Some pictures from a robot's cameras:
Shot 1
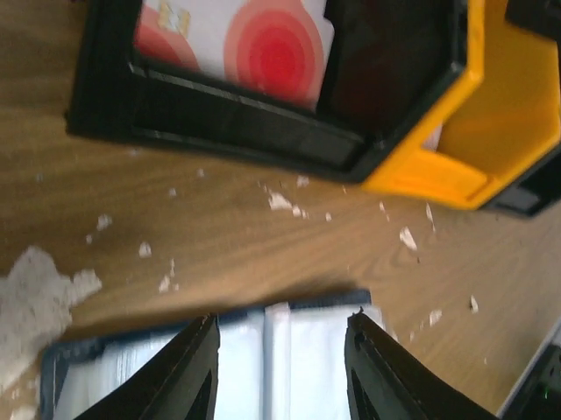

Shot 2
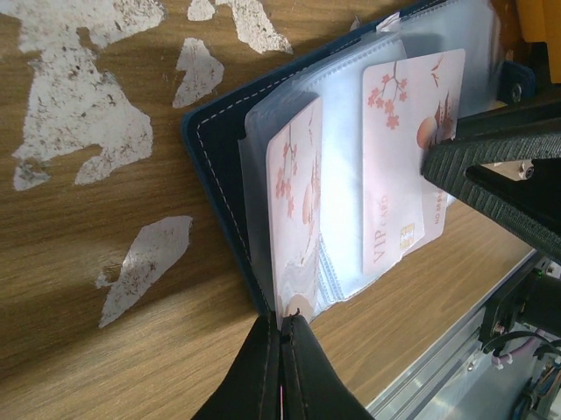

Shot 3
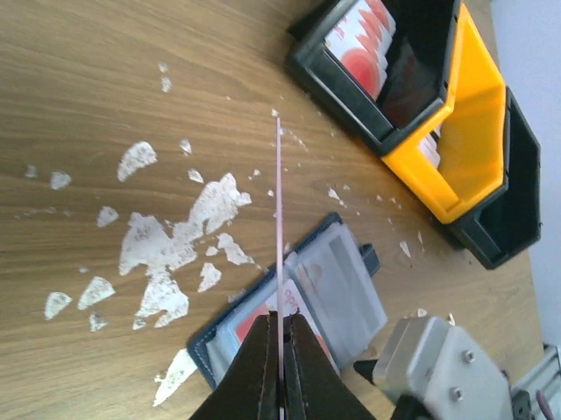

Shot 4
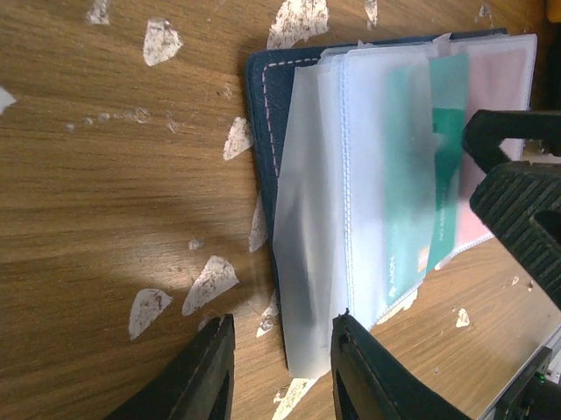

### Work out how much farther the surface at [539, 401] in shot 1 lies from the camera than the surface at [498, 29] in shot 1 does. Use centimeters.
13.4

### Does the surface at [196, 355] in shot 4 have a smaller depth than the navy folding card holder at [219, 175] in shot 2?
Yes.

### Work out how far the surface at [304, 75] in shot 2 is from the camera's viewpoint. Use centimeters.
10.3

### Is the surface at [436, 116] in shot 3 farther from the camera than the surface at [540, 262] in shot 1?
No.

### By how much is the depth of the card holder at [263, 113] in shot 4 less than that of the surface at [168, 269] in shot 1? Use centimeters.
5.2

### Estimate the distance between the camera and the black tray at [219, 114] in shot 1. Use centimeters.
10.8

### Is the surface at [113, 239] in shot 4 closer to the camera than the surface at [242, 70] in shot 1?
Yes.

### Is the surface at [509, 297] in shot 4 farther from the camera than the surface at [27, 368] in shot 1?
Yes.

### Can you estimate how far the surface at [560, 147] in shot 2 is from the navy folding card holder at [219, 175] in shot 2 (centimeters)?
11.6

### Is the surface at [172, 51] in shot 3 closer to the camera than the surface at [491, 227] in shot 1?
Yes.

